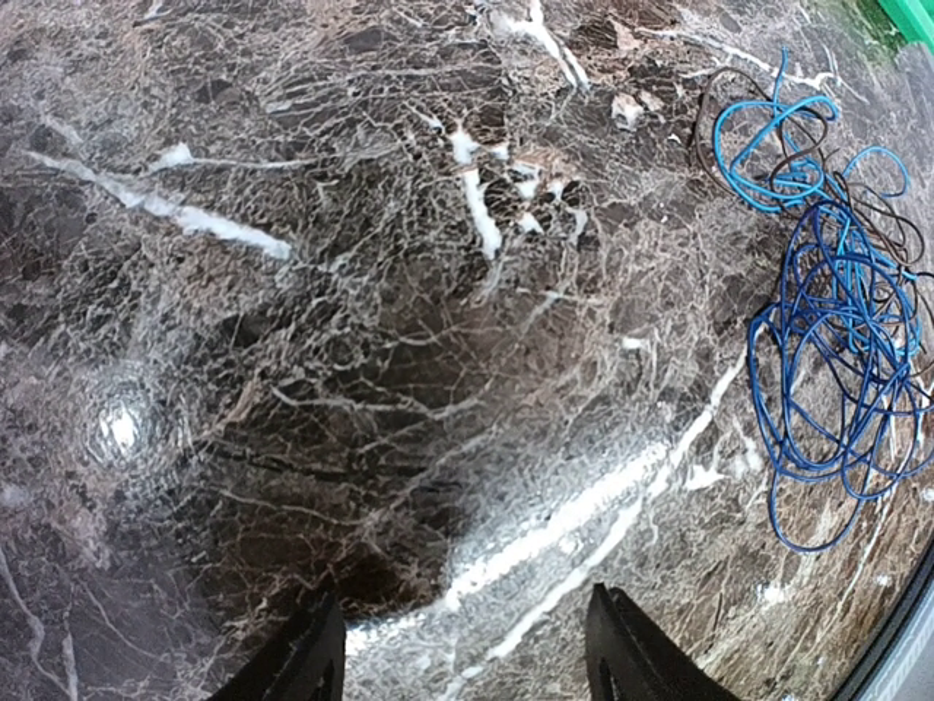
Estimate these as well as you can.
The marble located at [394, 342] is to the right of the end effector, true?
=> Nope.
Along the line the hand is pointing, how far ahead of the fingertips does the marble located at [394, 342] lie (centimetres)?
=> 5.3 cm.
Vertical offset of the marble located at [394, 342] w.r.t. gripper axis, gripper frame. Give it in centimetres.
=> Up 3.8 cm.
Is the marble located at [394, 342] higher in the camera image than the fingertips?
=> Yep.
